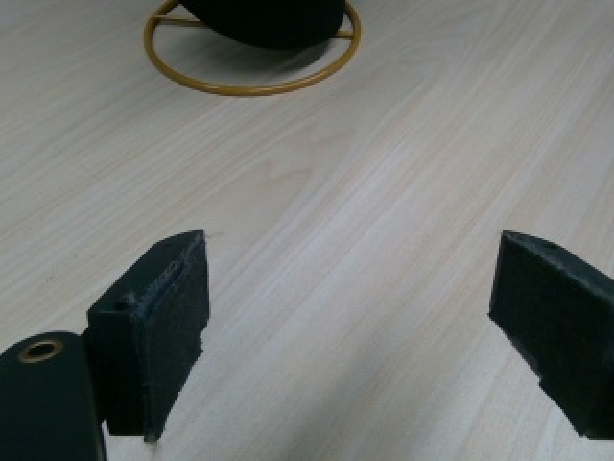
| pixel (298, 350) depth | 0.176 m |
| pixel (375, 33) range from camera | 0.314 m |
| more remote of pixel (254, 275) and pixel (43, 373) | pixel (254, 275) |
| pixel (154, 110) depth from viewpoint | 0.264 m |
| farther of pixel (528, 87) and pixel (478, 421) | pixel (528, 87) |
| d(pixel (298, 350), pixel (254, 275)) | 0.042 m |
